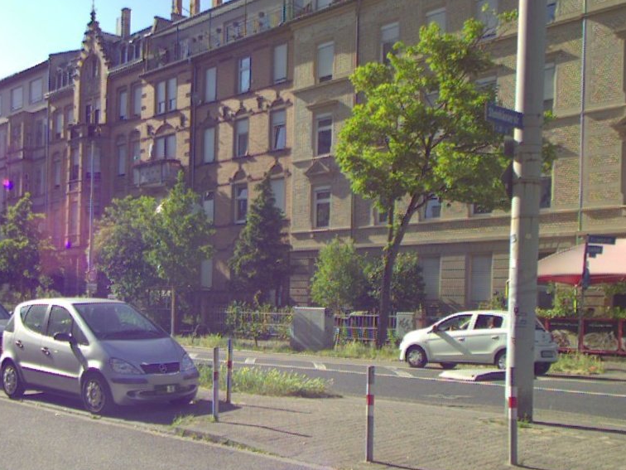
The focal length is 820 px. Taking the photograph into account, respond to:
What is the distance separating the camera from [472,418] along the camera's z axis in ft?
34.5

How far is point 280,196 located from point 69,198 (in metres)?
18.5

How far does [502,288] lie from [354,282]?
738cm

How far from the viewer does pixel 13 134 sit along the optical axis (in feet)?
207

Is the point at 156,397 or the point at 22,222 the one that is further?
the point at 22,222

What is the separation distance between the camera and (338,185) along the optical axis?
137 feet

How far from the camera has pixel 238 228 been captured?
46.4 meters

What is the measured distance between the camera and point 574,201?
113 ft

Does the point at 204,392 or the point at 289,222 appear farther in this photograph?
the point at 289,222

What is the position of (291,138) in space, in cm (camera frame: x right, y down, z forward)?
(-130, -480, 4422)

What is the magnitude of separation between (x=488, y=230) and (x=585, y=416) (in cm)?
2570

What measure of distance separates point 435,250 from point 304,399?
2656 cm

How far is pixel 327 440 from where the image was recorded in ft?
29.6

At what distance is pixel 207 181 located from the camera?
48.4 metres

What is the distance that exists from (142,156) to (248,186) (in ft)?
32.9

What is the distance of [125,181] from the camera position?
53962 millimetres

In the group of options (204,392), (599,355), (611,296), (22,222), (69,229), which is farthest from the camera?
(69,229)

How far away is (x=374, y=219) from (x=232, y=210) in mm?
9803

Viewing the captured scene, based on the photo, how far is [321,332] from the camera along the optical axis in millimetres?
28883

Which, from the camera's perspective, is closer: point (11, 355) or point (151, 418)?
point (151, 418)

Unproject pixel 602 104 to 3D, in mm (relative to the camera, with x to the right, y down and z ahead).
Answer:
(10283, -4525, 33807)

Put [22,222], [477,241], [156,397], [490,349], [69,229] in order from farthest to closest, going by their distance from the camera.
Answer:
[69,229] > [22,222] > [477,241] > [490,349] > [156,397]

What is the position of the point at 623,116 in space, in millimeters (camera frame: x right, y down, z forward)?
(10774, -3962, 33076)
